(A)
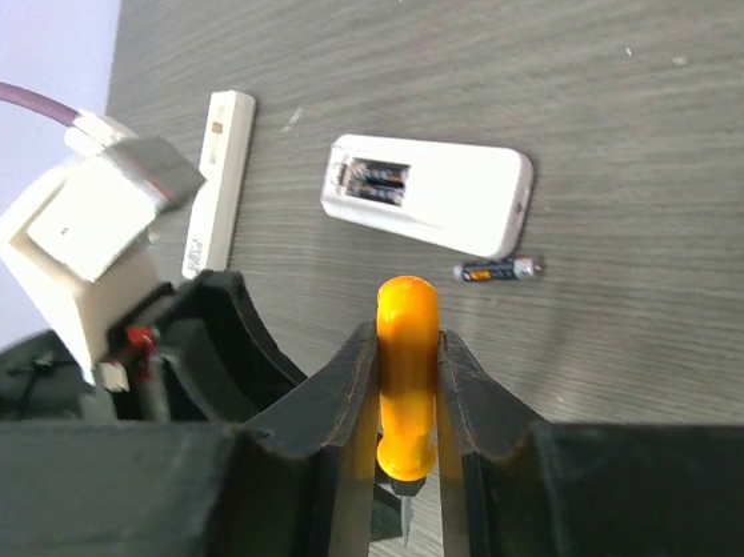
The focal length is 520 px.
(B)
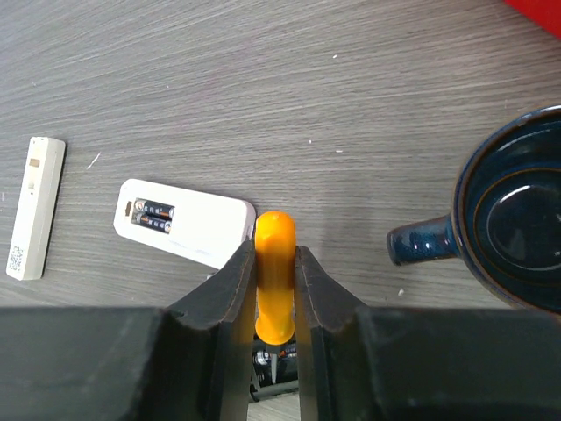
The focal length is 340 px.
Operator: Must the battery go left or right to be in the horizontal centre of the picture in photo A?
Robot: left
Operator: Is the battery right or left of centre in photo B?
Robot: left
